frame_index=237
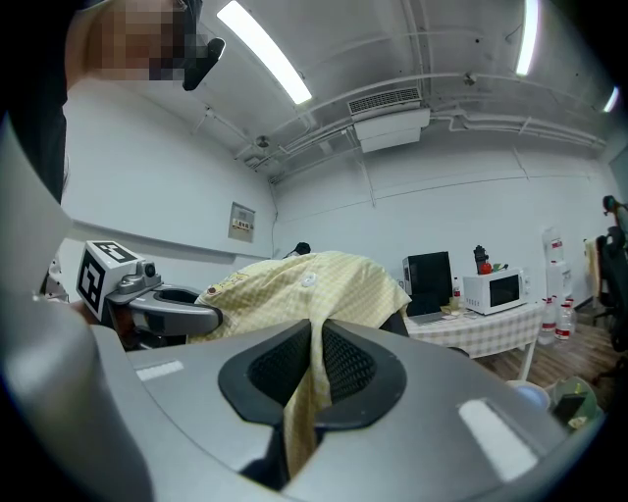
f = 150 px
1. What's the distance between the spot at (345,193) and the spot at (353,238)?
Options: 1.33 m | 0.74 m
0.74 m
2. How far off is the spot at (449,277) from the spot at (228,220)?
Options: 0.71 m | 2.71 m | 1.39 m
2.71 m
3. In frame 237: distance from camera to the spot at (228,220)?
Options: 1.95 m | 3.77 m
1.95 m
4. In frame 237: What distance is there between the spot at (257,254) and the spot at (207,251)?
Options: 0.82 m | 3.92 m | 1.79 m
0.82 m
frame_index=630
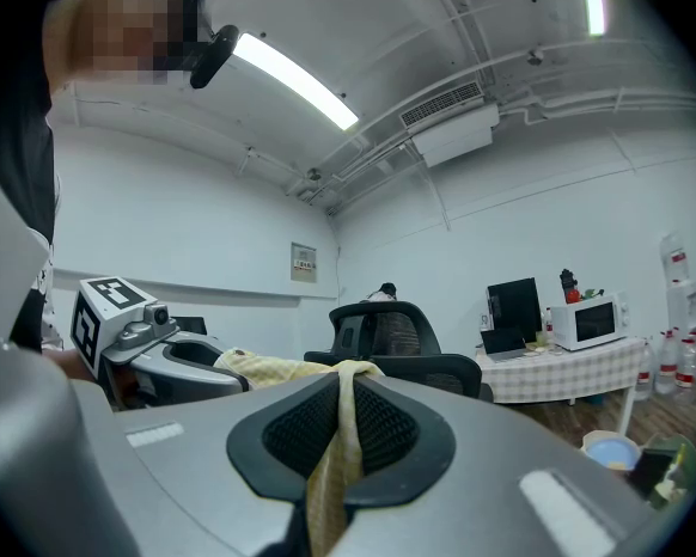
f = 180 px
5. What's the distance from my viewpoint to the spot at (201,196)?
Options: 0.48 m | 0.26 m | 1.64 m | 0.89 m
1.64 m
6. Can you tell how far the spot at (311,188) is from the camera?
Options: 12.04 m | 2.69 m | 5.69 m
2.69 m
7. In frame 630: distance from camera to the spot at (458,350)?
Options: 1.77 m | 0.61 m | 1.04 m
1.77 m
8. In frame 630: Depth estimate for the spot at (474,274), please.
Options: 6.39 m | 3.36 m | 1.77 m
1.77 m
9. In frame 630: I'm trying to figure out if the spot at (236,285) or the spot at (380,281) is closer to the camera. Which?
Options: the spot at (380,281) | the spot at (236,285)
the spot at (236,285)
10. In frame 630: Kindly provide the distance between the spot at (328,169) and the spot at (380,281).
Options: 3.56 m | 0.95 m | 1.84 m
1.84 m
